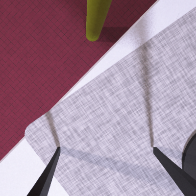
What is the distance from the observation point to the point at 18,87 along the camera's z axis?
37.46 inches

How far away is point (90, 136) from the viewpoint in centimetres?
16.8

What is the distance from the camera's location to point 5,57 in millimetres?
919

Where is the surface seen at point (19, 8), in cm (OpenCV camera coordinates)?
(-50.6, -57.5, 89.1)

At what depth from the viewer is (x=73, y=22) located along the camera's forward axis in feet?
3.07

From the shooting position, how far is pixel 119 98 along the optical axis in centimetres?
16.6

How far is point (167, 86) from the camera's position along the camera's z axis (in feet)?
0.56

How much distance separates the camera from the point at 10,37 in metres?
0.91

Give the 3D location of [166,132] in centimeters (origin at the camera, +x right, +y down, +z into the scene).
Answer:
(7.8, 3.9, 17.7)

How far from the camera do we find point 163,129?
176mm

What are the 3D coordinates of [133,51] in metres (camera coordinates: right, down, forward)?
(0.038, -0.050, 0.161)

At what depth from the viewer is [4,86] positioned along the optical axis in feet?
3.09
